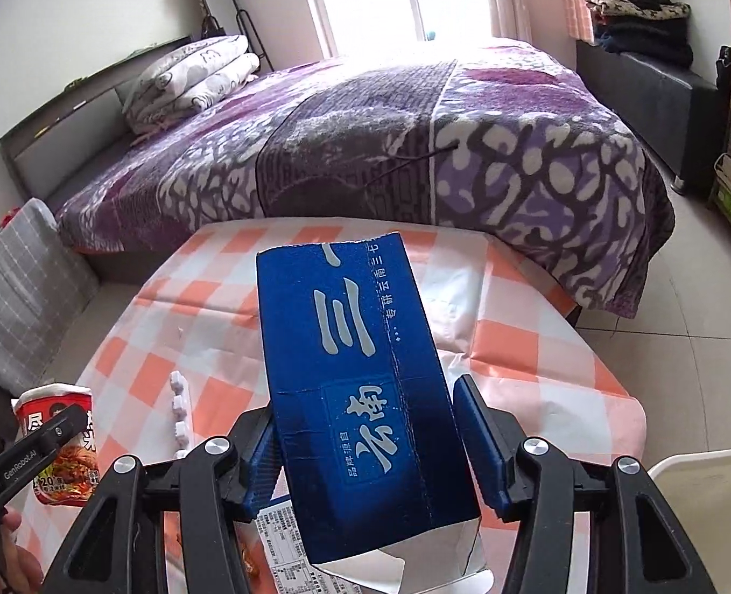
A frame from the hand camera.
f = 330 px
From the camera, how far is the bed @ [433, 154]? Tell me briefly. That's 14.0 inches.
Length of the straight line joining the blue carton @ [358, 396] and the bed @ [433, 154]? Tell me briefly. I get 13.2 inches.
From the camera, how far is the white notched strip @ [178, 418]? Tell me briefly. 9.9 inches.
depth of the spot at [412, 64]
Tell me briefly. I'd estimate 26.2 inches.
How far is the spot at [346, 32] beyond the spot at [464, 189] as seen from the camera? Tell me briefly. Approximately 59.8 inches.
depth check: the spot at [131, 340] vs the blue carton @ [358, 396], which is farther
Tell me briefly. The spot at [131, 340], I'd say.
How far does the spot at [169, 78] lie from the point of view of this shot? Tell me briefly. That's 41.8 inches.
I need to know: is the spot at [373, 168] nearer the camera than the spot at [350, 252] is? no
